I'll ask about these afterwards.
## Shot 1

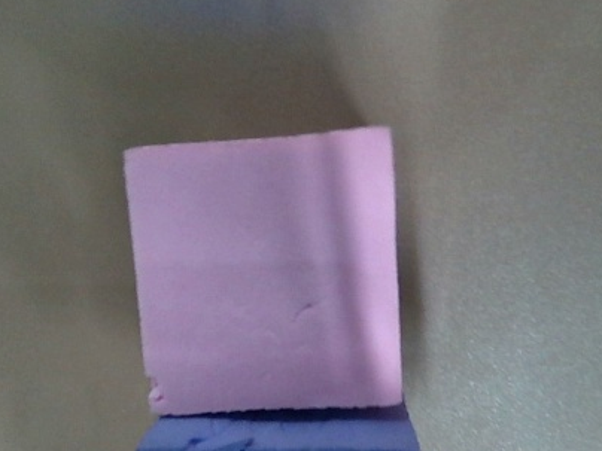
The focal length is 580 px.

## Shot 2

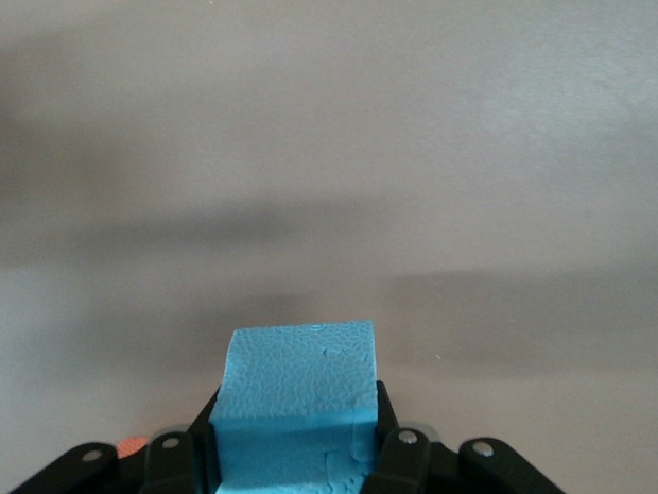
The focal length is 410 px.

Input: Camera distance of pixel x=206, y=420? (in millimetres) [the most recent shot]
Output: about 126 millimetres
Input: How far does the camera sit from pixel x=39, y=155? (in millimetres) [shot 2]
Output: about 302 millimetres
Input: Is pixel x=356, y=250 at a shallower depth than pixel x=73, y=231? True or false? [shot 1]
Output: true
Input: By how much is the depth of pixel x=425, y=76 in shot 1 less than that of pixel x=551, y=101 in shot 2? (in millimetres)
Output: 48 millimetres
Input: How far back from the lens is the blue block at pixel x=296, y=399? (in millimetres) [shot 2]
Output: about 132 millimetres
